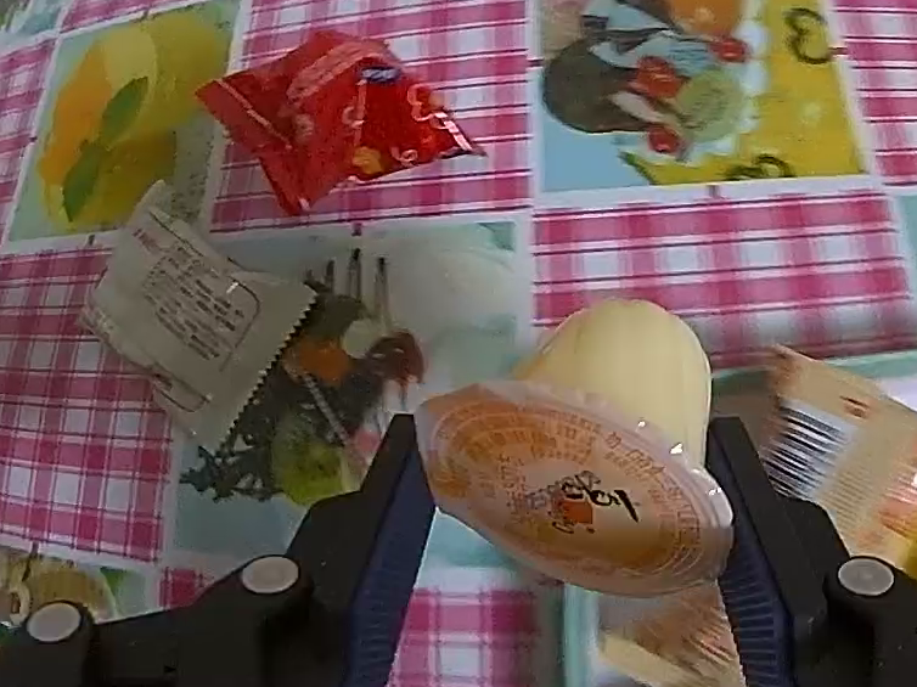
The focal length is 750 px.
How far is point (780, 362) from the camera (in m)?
0.179
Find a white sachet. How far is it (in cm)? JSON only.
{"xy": [185, 317], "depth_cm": 22.7}
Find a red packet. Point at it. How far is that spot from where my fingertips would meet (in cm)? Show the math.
Where the fingertips would meet: at (563, 442), depth ~ 12.9 cm
Red packet: at (333, 117), depth ~ 22.3 cm
Forward = object depth - fingertip depth = 22.3 - 12.9 = 9.4 cm
Right of the fingertips ~ -7.1 cm
Down from the fingertips ~ -7.3 cm
Distance = sqrt(forward**2 + right**2 + down**2) = sqrt(9.4**2 + (-7.1)**2 + (-7.3)**2) = 13.9 cm
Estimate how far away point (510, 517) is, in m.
0.103
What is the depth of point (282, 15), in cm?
30.2
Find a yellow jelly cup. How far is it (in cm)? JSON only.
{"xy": [607, 452], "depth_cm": 9.1}
